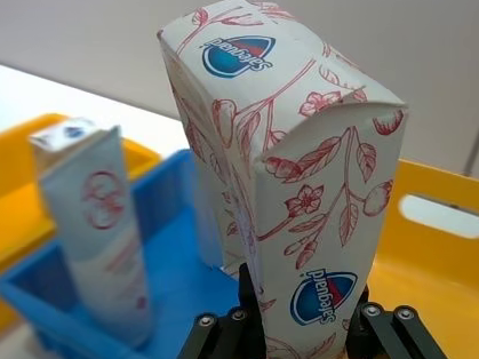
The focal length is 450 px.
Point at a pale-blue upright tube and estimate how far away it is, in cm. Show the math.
Pixel: (104, 239)
Opposite edges: (60, 241), (139, 226)
Size in pixels = sqrt((139 - 60)^2 + (241 - 226)^2) = 80 px
Physical size ≈ 5.6 cm
Distance = focal length * physical size / size in pixels = 450 * 5.6 / 80 = 31.5 cm
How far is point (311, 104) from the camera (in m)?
0.09
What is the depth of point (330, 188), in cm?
9.8
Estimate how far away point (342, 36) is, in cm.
46.7
